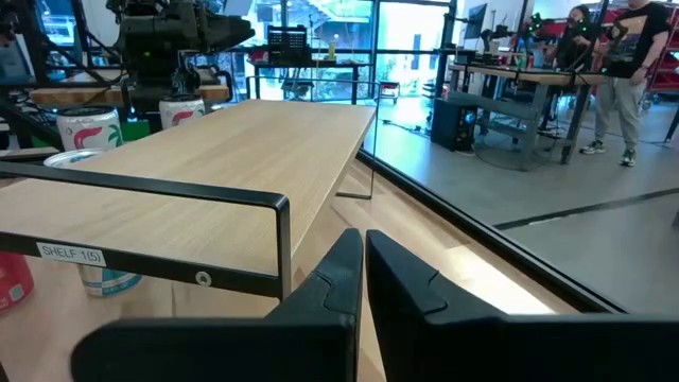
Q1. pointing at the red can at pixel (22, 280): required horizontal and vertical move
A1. Slide 304 mm to the left and 138 mm down.

